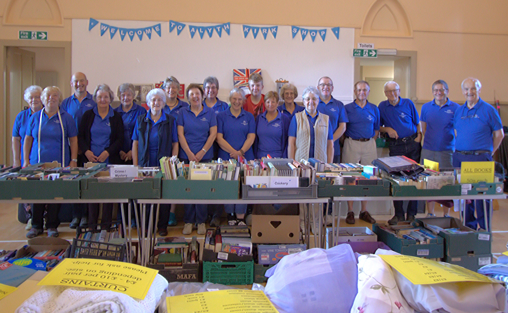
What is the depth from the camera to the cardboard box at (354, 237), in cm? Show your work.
Opposite edges: (326, 242), (377, 235)
Physical size across the view ≈ 39.3 cm
Size in pixels = sqrt((377 - 326)^2 + (242 - 235)^2) = 51 px
Focal length ≈ 360 px
Depth = focal length * physical size / size in pixels = 360 * 39.3 / 51 = 277.4 cm
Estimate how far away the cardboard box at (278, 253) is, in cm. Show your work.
Opposite edges: (257, 249), (305, 249)
Physical size across the view ≈ 35.0 cm
Size in pixels = 305 - 257 = 48 px
Depth = focal length * physical size / size in pixels = 360 * 35.0 / 48 = 262.5 cm
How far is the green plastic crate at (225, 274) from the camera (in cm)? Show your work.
Opposite edges: (202, 273), (253, 272)
Physical size across the view ≈ 36.2 cm
Size in pixels = sqrt((253 - 202)^2 + (273 - 272)^2) = 51 px
Depth = focal length * physical size / size in pixels = 360 * 36.2 / 51 = 255.5 cm
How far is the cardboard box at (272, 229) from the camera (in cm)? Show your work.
Opposite edges: (251, 229), (299, 229)
Physical size across the view ≈ 36.5 cm
Size in pixels = 299 - 251 = 48 px
Depth = focal length * physical size / size in pixels = 360 * 36.5 / 48 = 273.8 cm
